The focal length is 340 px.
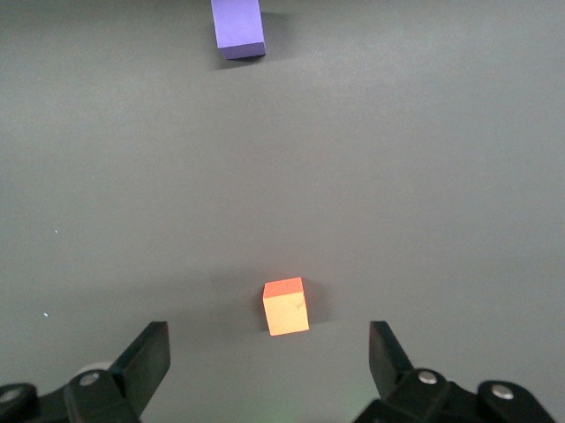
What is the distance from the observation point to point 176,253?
22.01 inches

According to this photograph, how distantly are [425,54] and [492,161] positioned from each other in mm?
196

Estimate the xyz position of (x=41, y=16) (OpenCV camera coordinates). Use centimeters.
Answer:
(-35.8, -28.9, 49.8)

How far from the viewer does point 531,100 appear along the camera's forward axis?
51.4cm

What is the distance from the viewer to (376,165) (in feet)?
1.747

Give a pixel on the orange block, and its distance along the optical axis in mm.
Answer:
(287,307), 512 mm

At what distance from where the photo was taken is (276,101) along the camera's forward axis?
51.7 centimetres

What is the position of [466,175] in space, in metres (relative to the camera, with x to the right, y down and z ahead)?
(0.286, -0.058, 0.534)

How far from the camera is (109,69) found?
510 mm

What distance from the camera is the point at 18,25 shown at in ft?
1.641

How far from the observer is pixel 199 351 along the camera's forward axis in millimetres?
589

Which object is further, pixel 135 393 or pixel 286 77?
pixel 286 77

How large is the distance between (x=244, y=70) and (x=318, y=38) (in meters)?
0.118

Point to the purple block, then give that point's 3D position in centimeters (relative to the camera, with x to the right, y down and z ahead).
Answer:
(238, 29), at (-6.0, -24.1, 44.5)

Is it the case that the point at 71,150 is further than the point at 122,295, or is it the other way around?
the point at 122,295

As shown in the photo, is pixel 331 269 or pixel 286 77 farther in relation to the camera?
pixel 331 269

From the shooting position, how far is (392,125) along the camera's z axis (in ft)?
1.712

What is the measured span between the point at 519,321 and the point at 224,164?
1.836 feet

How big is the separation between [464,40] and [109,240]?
63.2 centimetres
